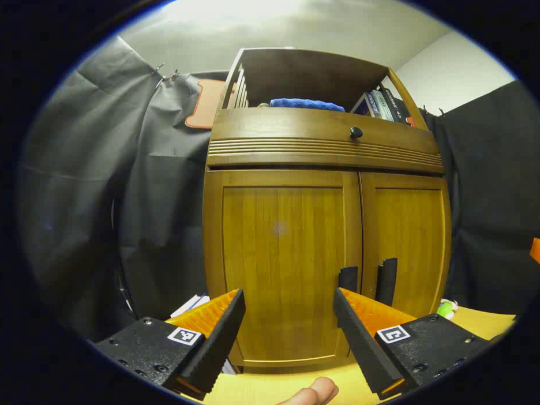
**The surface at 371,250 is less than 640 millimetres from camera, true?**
yep

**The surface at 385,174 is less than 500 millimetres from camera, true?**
yep

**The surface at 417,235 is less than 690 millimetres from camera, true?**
yep

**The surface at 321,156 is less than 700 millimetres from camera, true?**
yep

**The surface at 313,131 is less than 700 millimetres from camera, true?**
yep

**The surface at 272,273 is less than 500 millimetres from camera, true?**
yep

